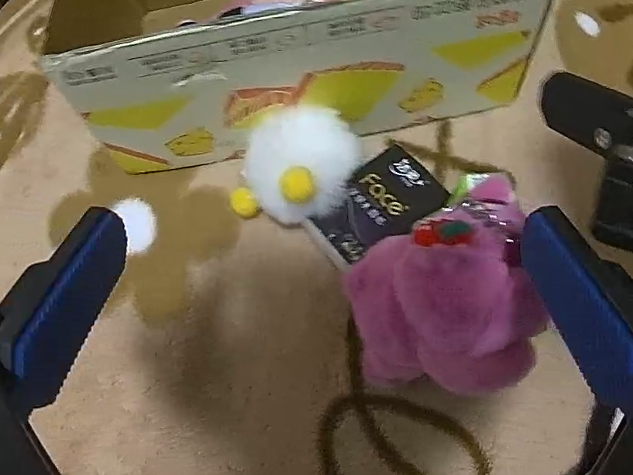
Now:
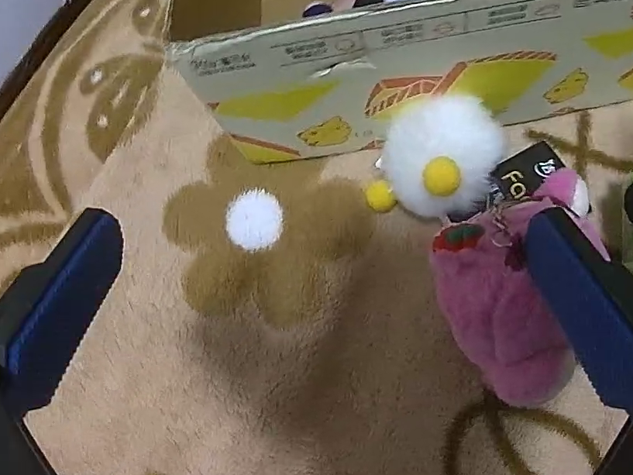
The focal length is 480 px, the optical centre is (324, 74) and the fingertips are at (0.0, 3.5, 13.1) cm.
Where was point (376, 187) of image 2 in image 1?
[238, 194]
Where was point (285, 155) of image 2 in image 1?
[156, 165]
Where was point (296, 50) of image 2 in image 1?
[152, 62]
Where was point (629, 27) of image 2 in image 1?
[476, 37]
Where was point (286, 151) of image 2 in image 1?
[156, 161]
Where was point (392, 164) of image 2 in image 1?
[252, 172]
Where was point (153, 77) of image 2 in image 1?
[41, 93]
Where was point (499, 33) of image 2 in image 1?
[341, 45]
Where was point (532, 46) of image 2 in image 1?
[377, 57]
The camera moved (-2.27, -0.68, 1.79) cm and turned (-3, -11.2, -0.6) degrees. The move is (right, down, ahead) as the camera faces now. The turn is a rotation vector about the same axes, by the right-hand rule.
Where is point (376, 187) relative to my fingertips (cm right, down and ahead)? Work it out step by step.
Same point in image 1: (238, 194)
Lens distortion: too large to triangulate
Estimated depth: about 23.4 cm
Right of the camera: about 2.6 cm
Down from the camera: about 5.7 cm
From the fingertips = (right, down, depth) - fingertips = (2.6, 5.7, 23.4) - (0.0, 3.5, 13.1) = (2.6, 2.2, 10.3) cm
Between the fingers? no
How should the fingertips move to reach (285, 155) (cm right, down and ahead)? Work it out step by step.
Same point in image 1: (156, 165)
Lens distortion: too large to triangulate
Estimated depth: about 26.3 cm
Right of the camera = (x - centre x) * depth / focal length = (285 - 324) * 26.3 / 480 = -2.1 cm
Down from the camera = (y - centre y) * depth / focal length = (155 - 74) * 26.3 / 480 = 4.4 cm
From the fingertips = (right, down, depth) - fingertips = (-2.1, 4.4, 26.3) - (0.0, 3.5, 13.1) = (-2.1, 0.9, 13.2) cm
Between the fingers? no
